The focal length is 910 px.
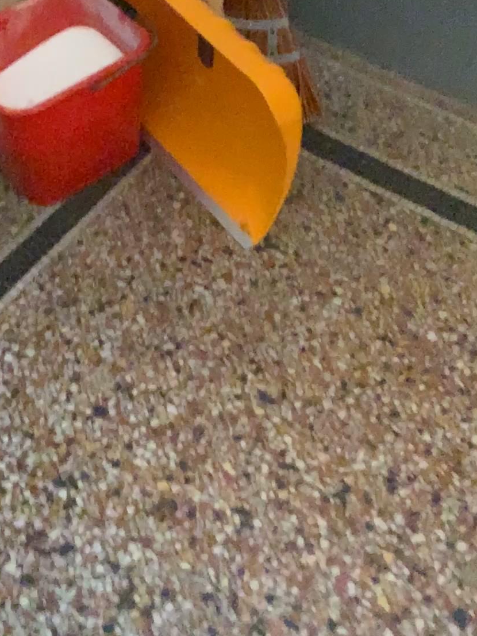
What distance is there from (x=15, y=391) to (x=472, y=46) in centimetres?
101

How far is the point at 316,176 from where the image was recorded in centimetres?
167

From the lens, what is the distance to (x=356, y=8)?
1.74m

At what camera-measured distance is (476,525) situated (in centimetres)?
131

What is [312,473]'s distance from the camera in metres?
1.35

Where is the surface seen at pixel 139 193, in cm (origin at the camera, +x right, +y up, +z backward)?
(-18, 22, -163)

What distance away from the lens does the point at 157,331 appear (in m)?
1.47

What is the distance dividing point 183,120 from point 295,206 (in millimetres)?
263

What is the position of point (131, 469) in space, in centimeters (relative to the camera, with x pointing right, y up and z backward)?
(-16, -22, -135)

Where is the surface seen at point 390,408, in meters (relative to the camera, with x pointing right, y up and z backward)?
(0.23, -0.14, -1.41)

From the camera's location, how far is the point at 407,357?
146cm

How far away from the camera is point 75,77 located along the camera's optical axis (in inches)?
60.6

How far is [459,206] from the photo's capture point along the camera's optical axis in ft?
5.32

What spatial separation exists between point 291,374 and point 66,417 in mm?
349

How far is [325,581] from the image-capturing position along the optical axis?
1.27m
